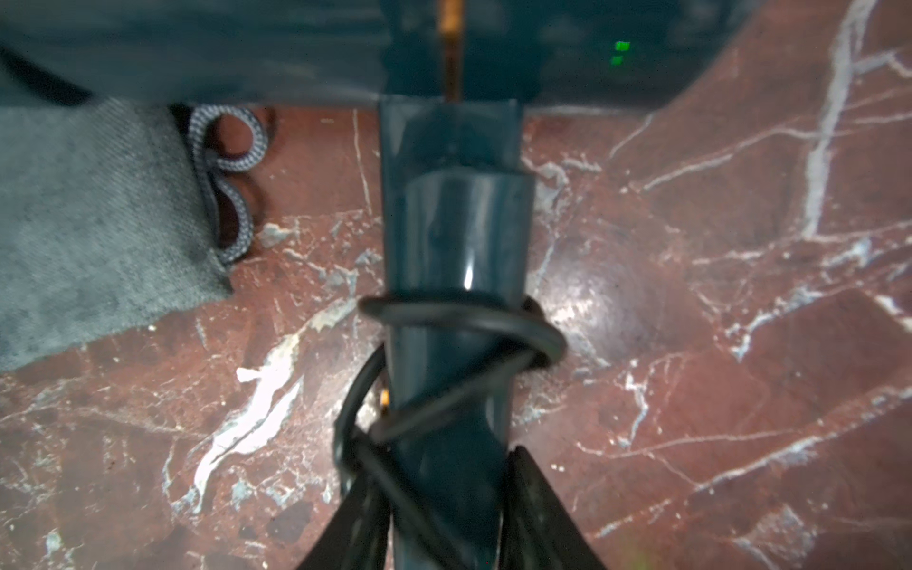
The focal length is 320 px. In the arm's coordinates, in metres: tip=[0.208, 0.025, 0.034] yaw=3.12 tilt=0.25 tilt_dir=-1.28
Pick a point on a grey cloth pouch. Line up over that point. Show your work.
Grey cloth pouch: at (109, 260)
Where the gripper would land: (455, 406)
Gap right in the picture ≈ -0.102 m
Gap up in the picture ≈ 0.054 m
Picture right, in the arm's axes = (cos(yaw), sin(yaw)) = (cos(3.12), sin(3.12)) = (-1.000, 0.022)
Picture up, in the arm's axes = (-sin(yaw), cos(yaw)) = (-0.022, -1.000)
Move = gap right · picture right + gap up · picture up = -0.102 · (-1.000, 0.022) + 0.054 · (-0.022, -1.000) = (0.101, -0.056) m
Target = tip + move = (0.208, 0.025) + (0.101, -0.056) = (0.309, -0.031) m
Distance to move = √(0.101² + (-0.056)²) = 0.115 m
Lined up to begin with (within 0.02 m)? 0.115 ≥ 0.02, so no
